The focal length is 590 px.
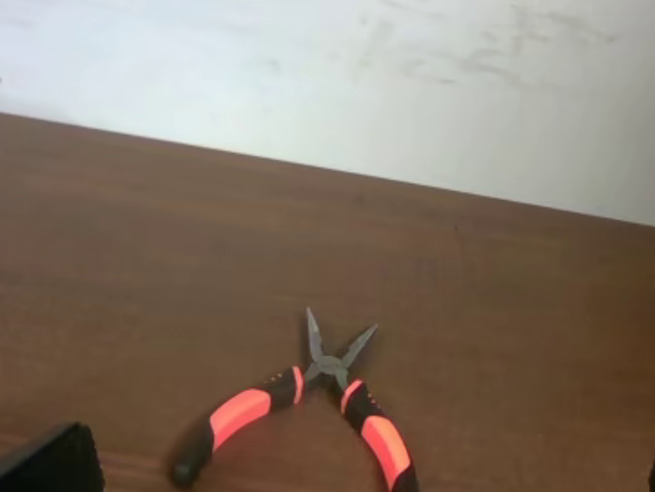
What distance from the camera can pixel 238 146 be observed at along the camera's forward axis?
627 millimetres

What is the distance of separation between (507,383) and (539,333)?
0.072 m

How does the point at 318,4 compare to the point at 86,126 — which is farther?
the point at 86,126

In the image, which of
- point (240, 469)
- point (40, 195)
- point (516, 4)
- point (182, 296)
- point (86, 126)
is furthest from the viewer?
point (86, 126)

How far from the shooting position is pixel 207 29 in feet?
1.873

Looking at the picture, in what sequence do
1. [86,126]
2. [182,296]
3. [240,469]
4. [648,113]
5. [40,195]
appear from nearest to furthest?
[240,469] < [182,296] < [40,195] < [648,113] < [86,126]

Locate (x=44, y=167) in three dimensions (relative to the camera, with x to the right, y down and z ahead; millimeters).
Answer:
(-247, -69, 535)

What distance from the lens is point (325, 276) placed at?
45.2 centimetres

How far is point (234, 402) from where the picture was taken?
0.309 meters

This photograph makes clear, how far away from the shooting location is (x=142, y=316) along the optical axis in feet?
1.253

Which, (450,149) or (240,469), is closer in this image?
(240,469)

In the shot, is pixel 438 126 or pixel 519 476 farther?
pixel 438 126

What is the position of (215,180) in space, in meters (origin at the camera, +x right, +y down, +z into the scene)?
(-0.105, -0.062, 0.566)

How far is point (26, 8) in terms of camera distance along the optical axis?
57.3 centimetres

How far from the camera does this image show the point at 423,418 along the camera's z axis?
34.0cm

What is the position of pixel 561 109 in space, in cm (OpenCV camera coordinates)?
(24.1, -14.0, 58.5)

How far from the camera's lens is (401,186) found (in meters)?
0.624

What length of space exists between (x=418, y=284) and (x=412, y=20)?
261 millimetres

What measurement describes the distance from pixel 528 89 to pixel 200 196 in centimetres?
33.8

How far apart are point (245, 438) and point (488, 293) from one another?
240mm

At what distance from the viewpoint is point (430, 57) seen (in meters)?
0.569

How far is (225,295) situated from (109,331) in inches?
3.13

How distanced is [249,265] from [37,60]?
336 mm
